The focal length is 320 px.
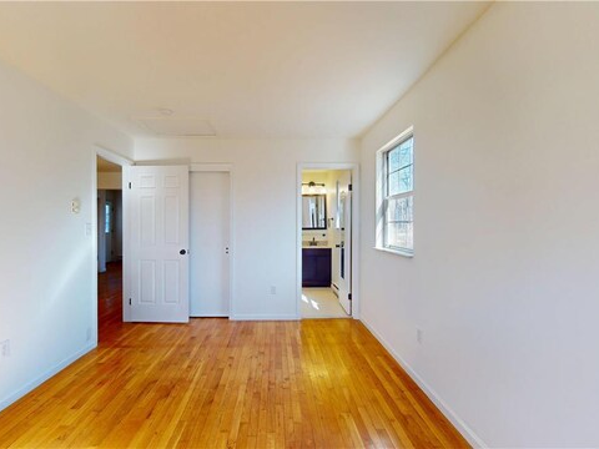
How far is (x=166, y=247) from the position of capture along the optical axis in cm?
399

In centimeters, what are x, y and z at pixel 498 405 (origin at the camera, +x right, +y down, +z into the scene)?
(98, 90, 167)

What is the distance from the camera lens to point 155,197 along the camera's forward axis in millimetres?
3979

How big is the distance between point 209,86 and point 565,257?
2467 mm

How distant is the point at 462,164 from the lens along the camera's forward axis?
2.00 meters

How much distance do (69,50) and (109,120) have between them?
1.47 m

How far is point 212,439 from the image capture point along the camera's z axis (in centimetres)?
183

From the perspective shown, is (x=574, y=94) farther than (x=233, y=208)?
No

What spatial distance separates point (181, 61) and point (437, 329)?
2.54m

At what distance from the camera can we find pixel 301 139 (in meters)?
4.18

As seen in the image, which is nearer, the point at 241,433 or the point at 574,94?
the point at 574,94

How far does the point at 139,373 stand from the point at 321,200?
465cm

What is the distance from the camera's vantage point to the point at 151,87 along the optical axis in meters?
2.53

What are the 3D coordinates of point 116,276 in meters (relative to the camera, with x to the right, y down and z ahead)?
(-4.41, 1.24, 7.37)

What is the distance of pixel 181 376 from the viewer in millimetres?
2589

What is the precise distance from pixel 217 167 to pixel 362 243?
212 cm

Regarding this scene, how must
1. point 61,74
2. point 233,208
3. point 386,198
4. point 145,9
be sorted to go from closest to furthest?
point 145,9 → point 61,74 → point 386,198 → point 233,208

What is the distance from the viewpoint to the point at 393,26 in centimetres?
183

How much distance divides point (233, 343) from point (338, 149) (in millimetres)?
2704

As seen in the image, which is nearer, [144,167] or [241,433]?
[241,433]

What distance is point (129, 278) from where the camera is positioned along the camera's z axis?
3953 mm

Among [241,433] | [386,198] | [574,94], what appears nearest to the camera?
[574,94]

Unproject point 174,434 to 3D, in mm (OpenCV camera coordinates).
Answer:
(-754, 1252, 1857)
